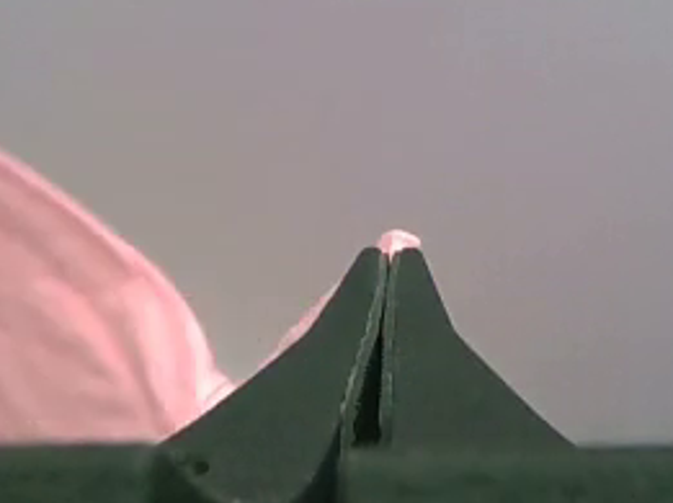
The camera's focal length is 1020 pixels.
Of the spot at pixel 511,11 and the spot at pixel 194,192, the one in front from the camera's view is the spot at pixel 511,11.
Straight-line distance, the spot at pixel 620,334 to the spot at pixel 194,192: 0.344m.
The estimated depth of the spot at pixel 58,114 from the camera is 0.838m.
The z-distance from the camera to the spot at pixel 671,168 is 0.628m.
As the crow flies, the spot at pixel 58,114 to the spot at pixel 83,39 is 0.079m.
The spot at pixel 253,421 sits 0.088m from the camera.
